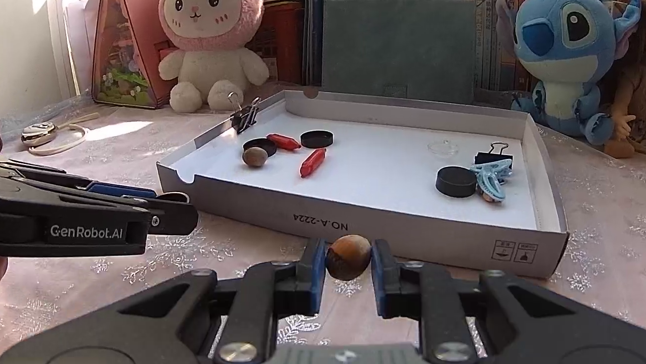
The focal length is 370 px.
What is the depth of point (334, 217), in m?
0.226
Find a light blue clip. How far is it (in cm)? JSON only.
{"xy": [490, 174], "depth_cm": 28.8}
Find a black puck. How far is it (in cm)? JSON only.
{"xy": [454, 180], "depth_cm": 28.5}
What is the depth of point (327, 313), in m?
0.185
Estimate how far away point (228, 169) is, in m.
0.330
